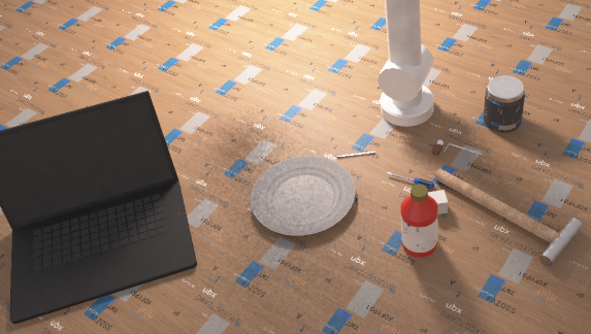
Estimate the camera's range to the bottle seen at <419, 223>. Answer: Approximately 1.23 m.
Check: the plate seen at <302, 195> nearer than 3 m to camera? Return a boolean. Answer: True
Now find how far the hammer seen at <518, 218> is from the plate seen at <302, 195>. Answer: Approximately 0.43 m.
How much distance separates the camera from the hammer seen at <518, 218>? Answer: Approximately 1.31 m.
